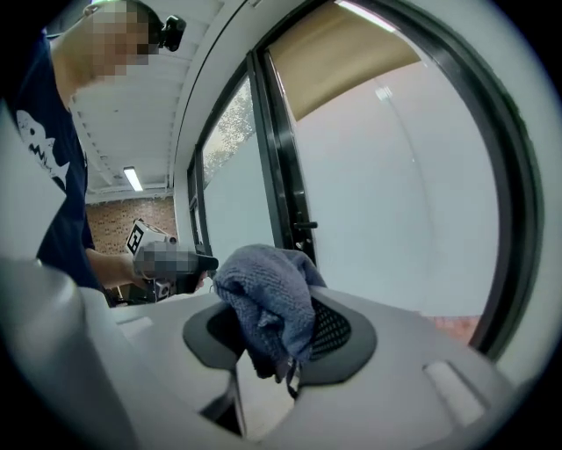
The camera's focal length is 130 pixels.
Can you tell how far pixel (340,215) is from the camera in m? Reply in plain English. 0.473 meters from the camera.
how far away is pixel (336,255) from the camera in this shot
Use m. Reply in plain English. Somewhere near 0.495 meters.
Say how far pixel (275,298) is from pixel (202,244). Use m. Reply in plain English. approx 2.337 meters
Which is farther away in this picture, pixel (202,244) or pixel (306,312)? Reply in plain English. Looks like pixel (202,244).
